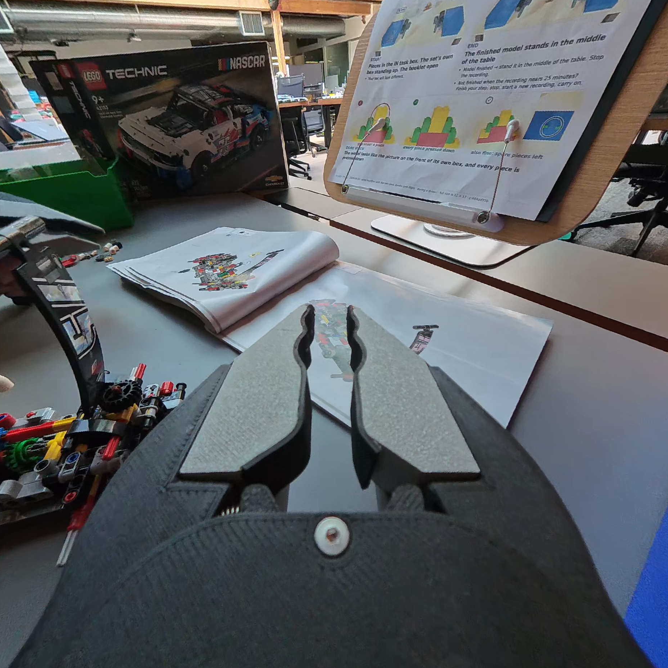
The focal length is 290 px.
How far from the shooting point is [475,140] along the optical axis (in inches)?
12.07

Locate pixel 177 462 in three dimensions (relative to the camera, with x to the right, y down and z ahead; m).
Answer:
(-0.036, 0.029, 0.065)

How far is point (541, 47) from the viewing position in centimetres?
26.9

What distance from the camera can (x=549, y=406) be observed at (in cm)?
20.5

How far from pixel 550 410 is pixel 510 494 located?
0.601 ft

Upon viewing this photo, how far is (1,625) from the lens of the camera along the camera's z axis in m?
0.132

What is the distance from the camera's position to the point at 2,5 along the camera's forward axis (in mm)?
4623

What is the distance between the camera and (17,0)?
468.5 cm

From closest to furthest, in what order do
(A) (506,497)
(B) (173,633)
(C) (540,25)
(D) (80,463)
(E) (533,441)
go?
(B) (173,633), (A) (506,497), (D) (80,463), (E) (533,441), (C) (540,25)

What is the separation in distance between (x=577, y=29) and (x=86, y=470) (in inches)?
19.30

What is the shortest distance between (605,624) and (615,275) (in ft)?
1.352

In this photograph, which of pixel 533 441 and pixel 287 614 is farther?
pixel 533 441

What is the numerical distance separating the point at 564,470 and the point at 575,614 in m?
0.165

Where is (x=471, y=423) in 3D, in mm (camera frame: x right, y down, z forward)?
(35, 23, 76)

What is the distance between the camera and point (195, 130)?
651mm

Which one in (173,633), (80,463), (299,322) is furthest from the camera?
(80,463)

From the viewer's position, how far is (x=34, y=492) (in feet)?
0.522

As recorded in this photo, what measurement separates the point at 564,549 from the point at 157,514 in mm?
76

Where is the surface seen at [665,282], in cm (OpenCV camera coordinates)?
(35.1, -5.5, 31.4)

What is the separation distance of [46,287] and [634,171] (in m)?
2.378

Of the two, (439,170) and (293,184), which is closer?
(439,170)

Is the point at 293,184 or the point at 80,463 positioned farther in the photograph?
the point at 293,184

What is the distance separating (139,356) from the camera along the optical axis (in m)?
0.274
